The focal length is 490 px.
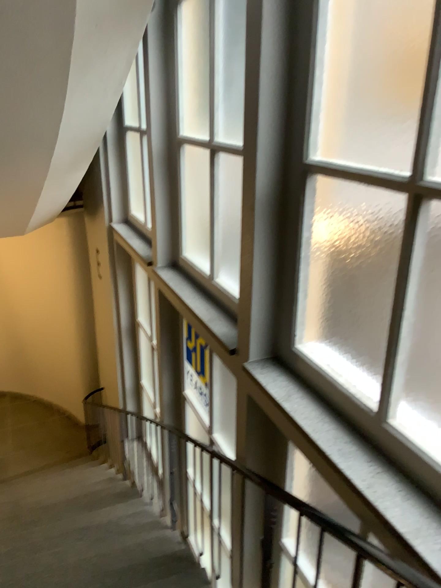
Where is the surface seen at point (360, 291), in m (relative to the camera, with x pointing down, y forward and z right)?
(0.02, 1.84, 0.53)

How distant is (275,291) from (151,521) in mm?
2546

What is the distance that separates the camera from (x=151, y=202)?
12.5 feet

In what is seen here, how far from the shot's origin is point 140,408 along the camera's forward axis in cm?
491

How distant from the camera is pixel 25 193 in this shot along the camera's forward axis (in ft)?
13.6

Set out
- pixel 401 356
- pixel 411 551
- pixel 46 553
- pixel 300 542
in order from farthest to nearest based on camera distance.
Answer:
1. pixel 46 553
2. pixel 300 542
3. pixel 401 356
4. pixel 411 551

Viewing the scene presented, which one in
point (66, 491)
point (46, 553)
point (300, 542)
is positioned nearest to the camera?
point (300, 542)

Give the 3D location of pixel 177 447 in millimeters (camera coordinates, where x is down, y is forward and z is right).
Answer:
(1394, 4242, -371)

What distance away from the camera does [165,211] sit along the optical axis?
3.77 meters

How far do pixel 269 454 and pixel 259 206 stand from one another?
136 cm

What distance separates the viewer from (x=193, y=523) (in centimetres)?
337

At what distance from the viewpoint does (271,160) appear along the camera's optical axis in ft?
6.96

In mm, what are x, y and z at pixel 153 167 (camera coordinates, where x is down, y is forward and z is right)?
(-901, 3668, -494)

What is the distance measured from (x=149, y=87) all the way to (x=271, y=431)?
2475mm

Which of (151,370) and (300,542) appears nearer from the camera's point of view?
(300,542)

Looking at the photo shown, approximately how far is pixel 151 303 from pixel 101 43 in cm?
225

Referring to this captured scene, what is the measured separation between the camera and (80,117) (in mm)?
3086

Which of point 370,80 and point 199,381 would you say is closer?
point 370,80

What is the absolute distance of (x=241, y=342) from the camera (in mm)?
2469

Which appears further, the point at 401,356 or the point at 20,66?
the point at 20,66

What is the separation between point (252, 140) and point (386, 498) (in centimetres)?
147

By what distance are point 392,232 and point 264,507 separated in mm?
1521

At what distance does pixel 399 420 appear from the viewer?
1.85 m
